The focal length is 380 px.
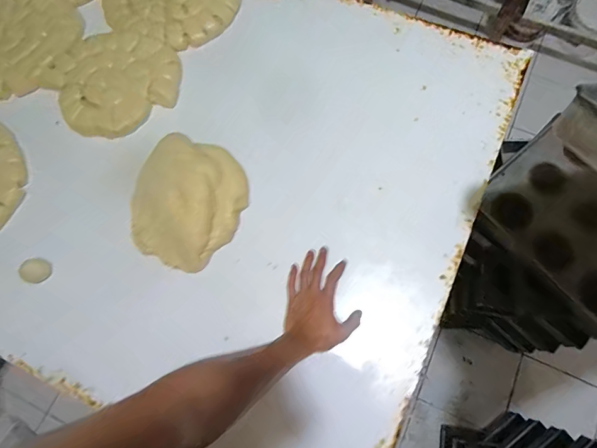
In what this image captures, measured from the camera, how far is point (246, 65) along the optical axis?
86.0 centimetres

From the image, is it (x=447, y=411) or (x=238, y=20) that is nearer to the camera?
(x=238, y=20)

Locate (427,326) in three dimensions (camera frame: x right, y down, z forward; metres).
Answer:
(0.233, 0.184, 0.667)

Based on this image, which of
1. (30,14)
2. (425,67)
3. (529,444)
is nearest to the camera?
(425,67)

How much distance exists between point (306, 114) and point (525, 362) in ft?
3.850

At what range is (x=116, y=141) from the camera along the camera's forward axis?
0.832 meters

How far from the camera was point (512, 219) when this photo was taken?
0.792m

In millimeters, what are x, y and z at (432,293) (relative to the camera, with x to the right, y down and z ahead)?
(247, 127, 679)

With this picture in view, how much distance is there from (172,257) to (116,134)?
0.305 m

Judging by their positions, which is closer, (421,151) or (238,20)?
(421,151)

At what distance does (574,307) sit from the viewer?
74.8 cm

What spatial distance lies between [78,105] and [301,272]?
607mm

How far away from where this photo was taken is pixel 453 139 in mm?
757

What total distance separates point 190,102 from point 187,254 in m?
0.358

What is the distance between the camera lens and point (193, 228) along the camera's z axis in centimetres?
73.1

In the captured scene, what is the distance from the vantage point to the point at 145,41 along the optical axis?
2.929ft

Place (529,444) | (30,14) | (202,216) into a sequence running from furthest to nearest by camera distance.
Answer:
(529,444) → (30,14) → (202,216)

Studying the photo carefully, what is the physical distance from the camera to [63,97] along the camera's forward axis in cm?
87.7

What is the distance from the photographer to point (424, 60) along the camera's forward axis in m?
0.821

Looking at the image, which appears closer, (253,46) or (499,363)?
(253,46)

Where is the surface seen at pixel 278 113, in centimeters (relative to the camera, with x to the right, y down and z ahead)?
(-4.0, -24.1, 82.9)

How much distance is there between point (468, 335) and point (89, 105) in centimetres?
138.7

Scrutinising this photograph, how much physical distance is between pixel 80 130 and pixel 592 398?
178.7cm
